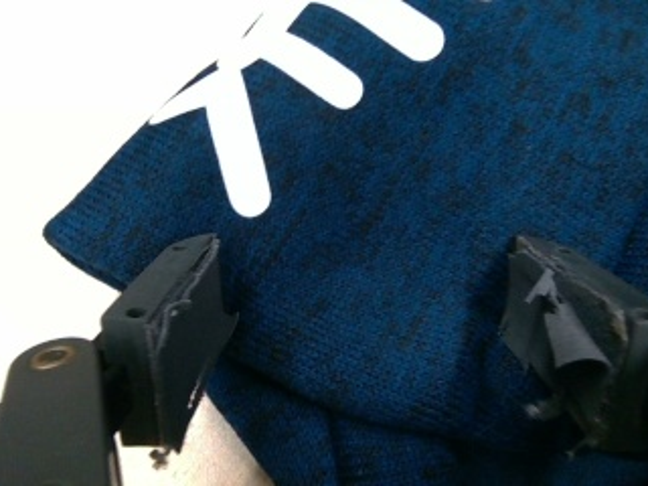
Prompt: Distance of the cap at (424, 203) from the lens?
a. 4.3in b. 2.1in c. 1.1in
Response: a

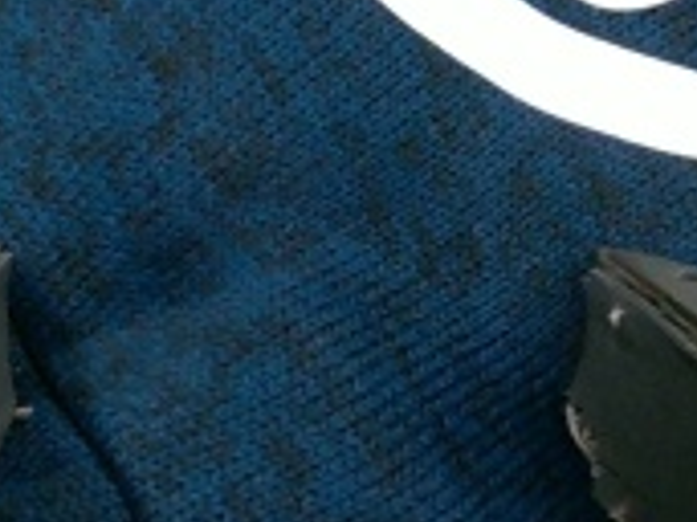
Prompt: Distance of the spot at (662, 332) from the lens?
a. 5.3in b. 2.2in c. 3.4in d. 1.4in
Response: c

